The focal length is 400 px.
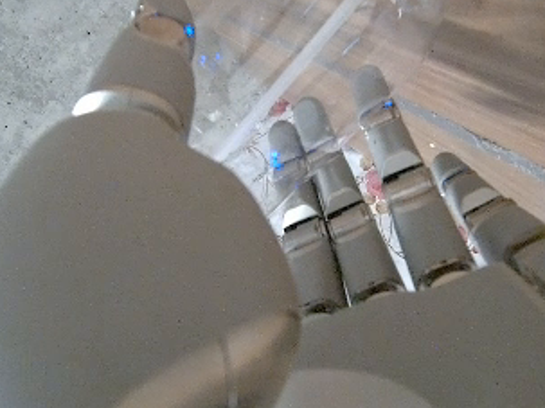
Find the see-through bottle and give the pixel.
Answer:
(324, 9)

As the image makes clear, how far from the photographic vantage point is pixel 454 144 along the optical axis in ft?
0.90

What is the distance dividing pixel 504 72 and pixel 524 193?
0.12 meters

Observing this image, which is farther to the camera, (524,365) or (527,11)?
(527,11)

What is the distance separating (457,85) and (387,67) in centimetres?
8.6

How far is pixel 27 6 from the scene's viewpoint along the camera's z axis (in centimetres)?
63.3

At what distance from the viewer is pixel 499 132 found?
0.686 feet

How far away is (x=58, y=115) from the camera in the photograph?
28.73 inches

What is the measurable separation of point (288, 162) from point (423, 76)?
13.2 centimetres

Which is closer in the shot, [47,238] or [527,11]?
[47,238]

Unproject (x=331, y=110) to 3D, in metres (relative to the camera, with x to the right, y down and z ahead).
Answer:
(0.021, -0.030, 0.139)

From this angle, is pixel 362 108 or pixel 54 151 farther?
pixel 362 108

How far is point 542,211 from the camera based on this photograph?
0.822ft

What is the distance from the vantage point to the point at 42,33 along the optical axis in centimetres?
65.9

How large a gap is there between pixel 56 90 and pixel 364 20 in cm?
71.4

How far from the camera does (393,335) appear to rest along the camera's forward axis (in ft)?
0.20

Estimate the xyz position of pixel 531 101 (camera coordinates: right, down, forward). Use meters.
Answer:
(0.111, -0.040, 0.164)

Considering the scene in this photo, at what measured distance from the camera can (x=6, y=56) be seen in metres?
0.65
